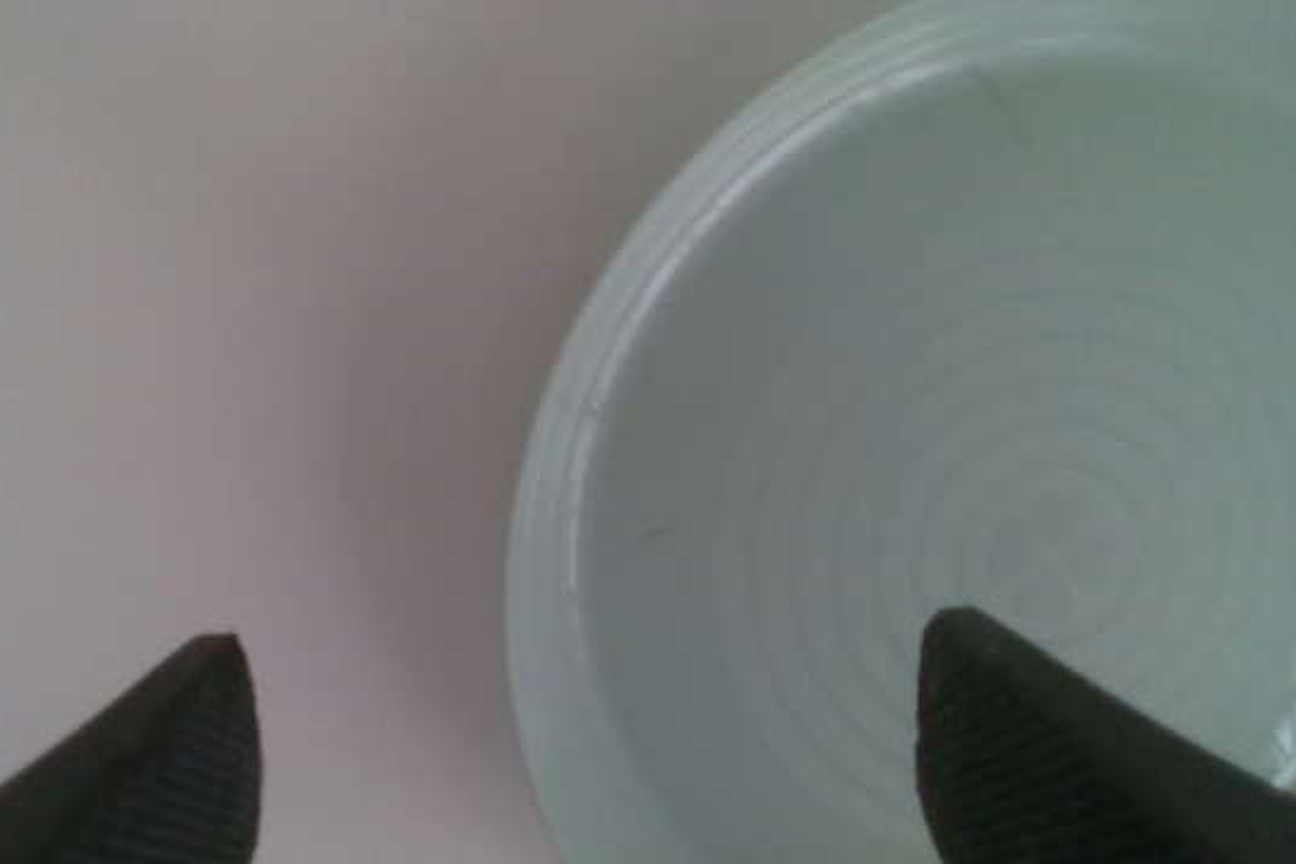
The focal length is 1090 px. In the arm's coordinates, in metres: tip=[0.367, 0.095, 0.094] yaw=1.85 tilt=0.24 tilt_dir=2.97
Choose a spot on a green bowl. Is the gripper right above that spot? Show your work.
Green bowl: pixel (920, 457)
Where the gripper would land: (548, 573)
Gap right in the image ≈ 0.064 m
Gap up in the image ≈ 0.015 m
Image right, in the arm's axes = (cos(yaw), sin(yaw)) = (cos(1.85), sin(1.85)) = (-0.276, 0.961)
Image up, in the arm's axes = (-sin(yaw), cos(yaw)) = (-0.961, -0.276)
Move = gap right × image right + gap up × image up = 0.064 × (-0.276, 0.961) + 0.015 × (-0.961, -0.276) = (-0.032, 0.057) m
Goal = tip + move = (0.367, 0.095) + (-0.032, 0.057) = (0.335, 0.152) m
Length of the move = √((-0.032)² + 0.057²) = 0.065 m
Lined up (within 0.02 m)? 0.065 ≥ 0.02, so no
